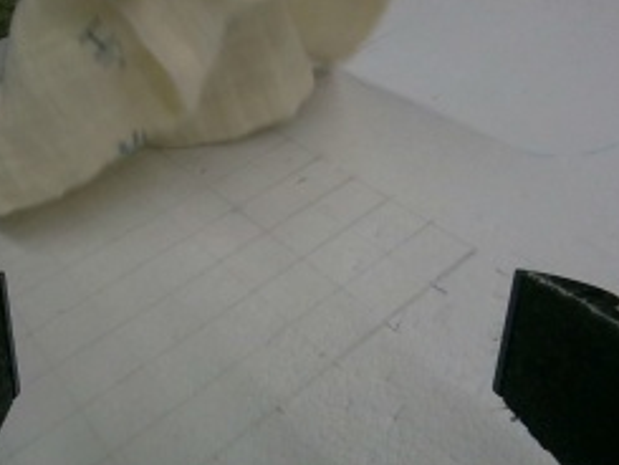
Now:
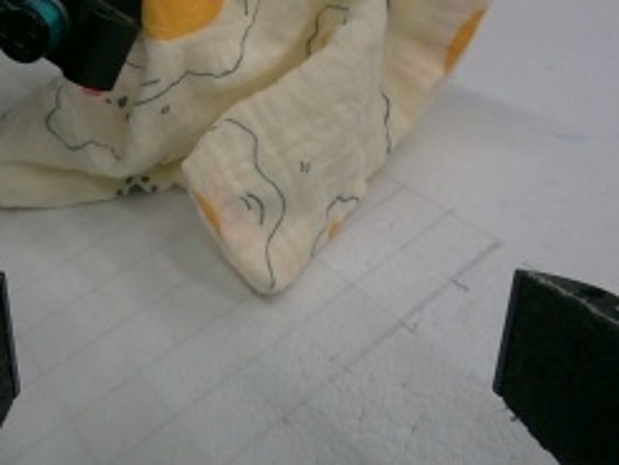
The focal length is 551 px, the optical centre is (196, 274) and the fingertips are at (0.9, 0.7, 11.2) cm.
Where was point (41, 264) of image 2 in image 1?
[49, 265]
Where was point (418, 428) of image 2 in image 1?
[399, 417]
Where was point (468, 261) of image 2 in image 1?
[446, 267]
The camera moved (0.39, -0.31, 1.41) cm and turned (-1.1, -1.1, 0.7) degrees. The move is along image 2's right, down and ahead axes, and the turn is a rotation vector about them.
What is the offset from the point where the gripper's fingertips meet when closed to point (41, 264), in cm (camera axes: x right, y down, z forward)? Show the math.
In image 1: (49, 265)
Lens distortion: small
With the camera's turn undone = (49, 265) rotated by (1.1, 1.1, -0.7) degrees = (60, 256)
Disparity in x = 60 - 41 = 19 px
Pixels from centre = 60 - 196 = -136 px
Depth = (focal length * move right - pixels from centre * move ahead) / disparity = (551 * 0.39 - (-136) * 1.41) / 19 = (214.89 - (-191.76)) / 19 = 406.65 / 19 = 21.4 cm
Right of the camera = (x - centre x) * depth / focal length = (41 - 196) * 21.4 / 551 = -6.0 cm
Down from the camera = (y - centre y) * depth / focal length = (264 - 274) * 21.4 / 551 = -0.4 cm
Offset = (right, down, depth) - fingertips = (-6.0, -0.4, 21.4) - (0.9, 0.7, 11.2) = (-6.9, -1.1, 10.2) cm
If I closed now, would that point be between the fingertips? no
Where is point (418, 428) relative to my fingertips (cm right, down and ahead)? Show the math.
In image 1: (399, 417)
Lens distortion: small
With the camera's turn undone = (399, 417) rotated by (1.1, 1.1, -0.7) degrees = (412, 404)
Disparity in y = 404 - 428 = -24 px
Pixels from centre = 404 - 274 = 130 px
Depth = (focal length * move down - pixels from centre * move ahead) / disparity = (551 * (-0.31) - 130 * 1.41) / (-24) = (-170.81 - 183.3) / (-24) = -354.11 / (-24) = 14.8 cm
Right of the camera = (x - centre x) * depth / focal length = (418 - 196) * 14.8 / 551 = 6.0 cm
Down from the camera = (y - centre y) * depth / focal length = (428 - 274) * 14.8 / 551 = 4.1 cm
Offset = (right, down, depth) - fingertips = (6.0, 4.1, 14.8) - (0.9, 0.7, 11.2) = (5.1, 3.4, 3.6) cm
If I closed now, would that point be between the fingertips? no
